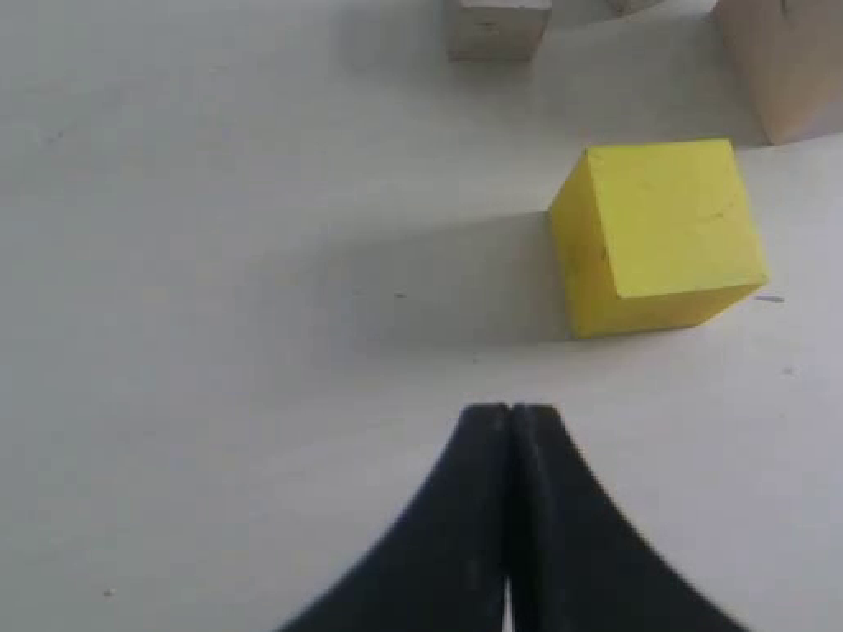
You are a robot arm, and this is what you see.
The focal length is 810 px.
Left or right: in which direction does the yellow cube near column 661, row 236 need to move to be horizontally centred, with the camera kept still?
left

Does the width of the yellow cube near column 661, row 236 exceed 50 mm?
yes

